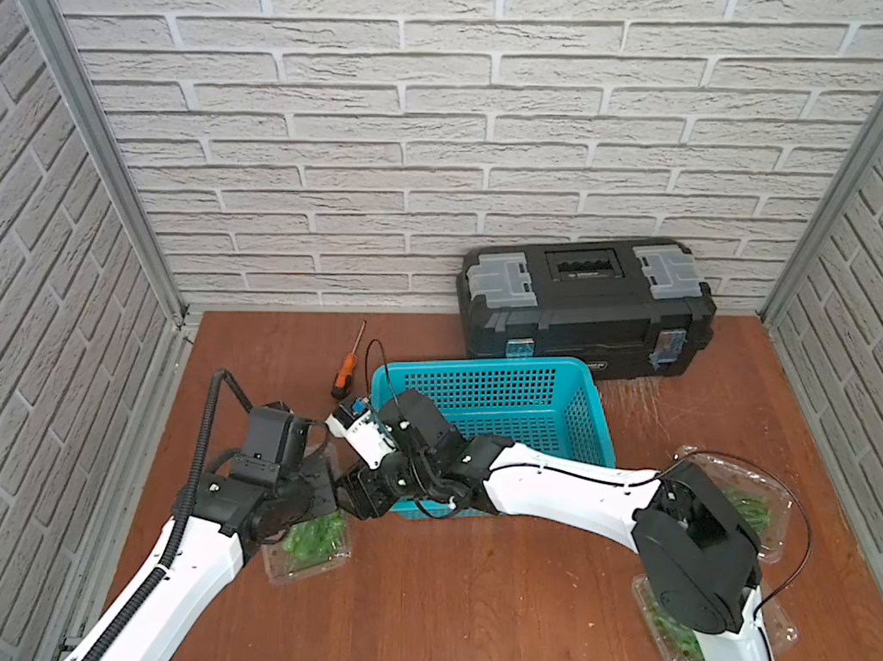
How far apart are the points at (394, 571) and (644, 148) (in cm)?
76.8
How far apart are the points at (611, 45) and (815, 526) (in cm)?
77.6
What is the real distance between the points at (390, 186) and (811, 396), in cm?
85.5
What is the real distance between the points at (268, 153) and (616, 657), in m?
0.92
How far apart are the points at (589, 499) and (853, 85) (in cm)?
79.8
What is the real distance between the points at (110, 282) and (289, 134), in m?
0.39
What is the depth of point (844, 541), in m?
0.94
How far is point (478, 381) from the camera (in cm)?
103.8
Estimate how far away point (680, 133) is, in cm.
98.5
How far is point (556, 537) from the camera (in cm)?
93.9
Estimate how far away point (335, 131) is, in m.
0.98
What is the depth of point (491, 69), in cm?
91.1
